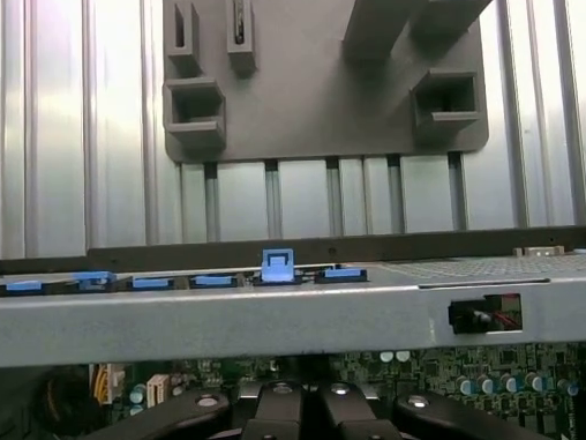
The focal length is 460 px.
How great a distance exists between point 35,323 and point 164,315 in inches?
1.38

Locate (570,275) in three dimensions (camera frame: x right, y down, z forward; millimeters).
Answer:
(81, 16, 134)

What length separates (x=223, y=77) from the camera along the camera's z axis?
0.293m

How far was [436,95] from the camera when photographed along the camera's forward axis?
280 millimetres

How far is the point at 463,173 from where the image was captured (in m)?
0.298

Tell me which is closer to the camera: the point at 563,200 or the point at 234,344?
the point at 234,344

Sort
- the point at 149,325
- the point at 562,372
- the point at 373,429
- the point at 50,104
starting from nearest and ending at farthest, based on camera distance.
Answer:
1. the point at 373,429
2. the point at 149,325
3. the point at 562,372
4. the point at 50,104

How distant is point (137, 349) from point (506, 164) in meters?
0.265

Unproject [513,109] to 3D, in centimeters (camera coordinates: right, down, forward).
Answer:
(14.7, -7.4, 30.2)

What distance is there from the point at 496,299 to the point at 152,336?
0.093 metres

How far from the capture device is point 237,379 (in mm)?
267

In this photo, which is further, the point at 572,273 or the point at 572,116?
the point at 572,116

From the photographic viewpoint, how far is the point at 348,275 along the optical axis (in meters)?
0.144

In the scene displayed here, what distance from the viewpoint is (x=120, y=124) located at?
0.294 meters

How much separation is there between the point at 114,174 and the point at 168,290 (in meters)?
0.179

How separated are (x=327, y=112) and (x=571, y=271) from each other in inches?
7.29

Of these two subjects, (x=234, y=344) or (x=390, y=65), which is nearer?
(x=234, y=344)

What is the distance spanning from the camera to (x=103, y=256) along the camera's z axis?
0.903 ft

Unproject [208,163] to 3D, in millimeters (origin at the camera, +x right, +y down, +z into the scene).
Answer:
(-55, -37, 295)

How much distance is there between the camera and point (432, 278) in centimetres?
14.1

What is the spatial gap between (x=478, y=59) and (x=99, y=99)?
252 mm

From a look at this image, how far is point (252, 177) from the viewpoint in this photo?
29.4cm

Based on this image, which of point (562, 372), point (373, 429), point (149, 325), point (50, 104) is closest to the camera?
point (373, 429)
